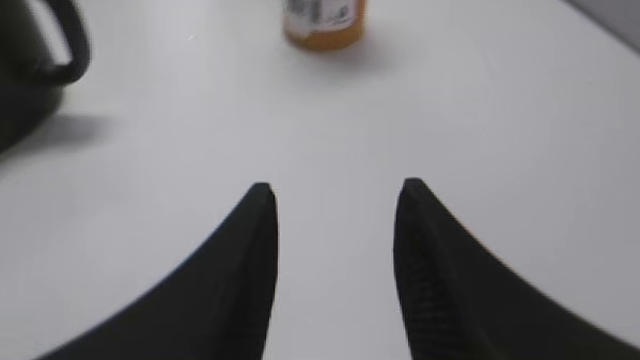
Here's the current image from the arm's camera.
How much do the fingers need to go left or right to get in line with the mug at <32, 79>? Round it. Lining my fingers up with the mug at <32, 79> takes a sideways move of 0.13 meters to the left.
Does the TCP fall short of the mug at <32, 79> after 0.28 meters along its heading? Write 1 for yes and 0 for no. 0
